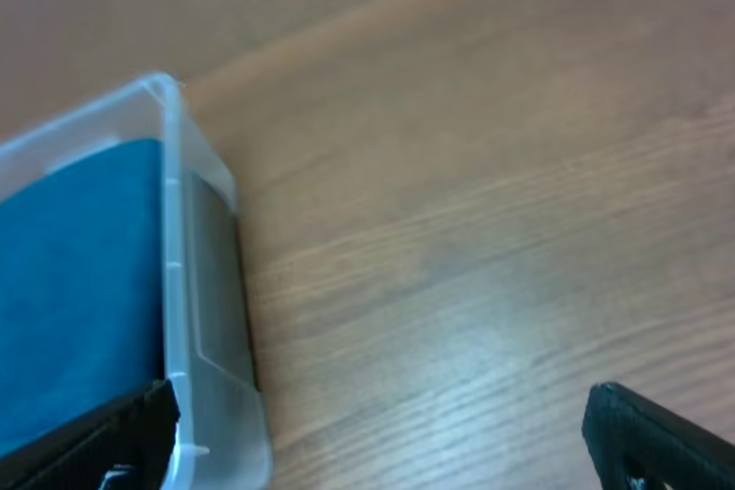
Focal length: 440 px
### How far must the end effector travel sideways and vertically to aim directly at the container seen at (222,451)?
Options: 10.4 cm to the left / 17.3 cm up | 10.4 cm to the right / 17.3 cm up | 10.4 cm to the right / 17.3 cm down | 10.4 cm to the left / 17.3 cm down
10.4 cm to the left / 17.3 cm down

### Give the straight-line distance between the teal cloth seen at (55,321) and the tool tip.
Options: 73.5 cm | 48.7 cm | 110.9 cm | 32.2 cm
32.2 cm

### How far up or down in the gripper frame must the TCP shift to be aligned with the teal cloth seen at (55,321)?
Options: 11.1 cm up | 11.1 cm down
11.1 cm down

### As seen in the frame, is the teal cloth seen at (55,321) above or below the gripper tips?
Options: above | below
above

